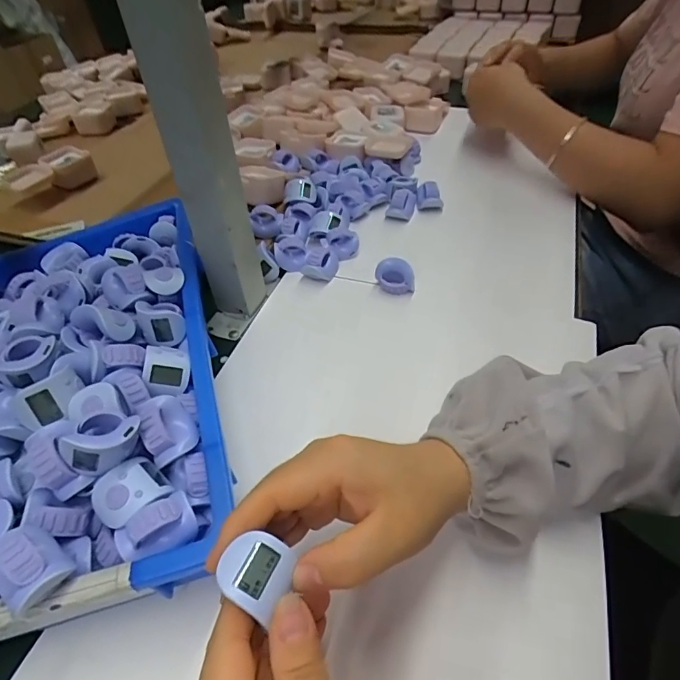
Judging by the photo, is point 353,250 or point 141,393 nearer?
point 141,393

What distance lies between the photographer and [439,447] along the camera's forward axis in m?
0.27

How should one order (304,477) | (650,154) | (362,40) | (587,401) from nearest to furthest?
(304,477) < (587,401) < (650,154) < (362,40)

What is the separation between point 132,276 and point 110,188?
1.139 ft

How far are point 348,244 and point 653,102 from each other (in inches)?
16.89

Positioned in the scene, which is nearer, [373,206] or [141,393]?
[141,393]

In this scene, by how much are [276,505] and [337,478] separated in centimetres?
3.1

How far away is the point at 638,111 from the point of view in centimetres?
59.8

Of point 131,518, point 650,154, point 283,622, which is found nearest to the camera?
point 283,622

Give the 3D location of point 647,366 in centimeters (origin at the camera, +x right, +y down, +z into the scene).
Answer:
(19.7, 1.7, 30.2)

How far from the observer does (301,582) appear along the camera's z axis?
0.21 meters

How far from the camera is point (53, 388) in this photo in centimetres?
28.3

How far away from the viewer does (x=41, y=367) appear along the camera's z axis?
31.0cm

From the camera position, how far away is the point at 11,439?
11.63 inches

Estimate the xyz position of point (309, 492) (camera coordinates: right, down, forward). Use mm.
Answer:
(-14, 72, 222)

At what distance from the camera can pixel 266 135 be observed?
682mm

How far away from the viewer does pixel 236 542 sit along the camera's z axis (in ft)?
0.69

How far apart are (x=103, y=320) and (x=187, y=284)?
0.234ft

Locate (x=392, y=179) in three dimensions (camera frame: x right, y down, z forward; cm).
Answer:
(6.6, -20.4, 60.0)

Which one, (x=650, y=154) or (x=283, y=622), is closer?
(x=283, y=622)

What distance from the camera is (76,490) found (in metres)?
0.27

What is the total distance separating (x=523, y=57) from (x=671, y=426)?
1.884ft

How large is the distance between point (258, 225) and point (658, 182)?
45.0 cm
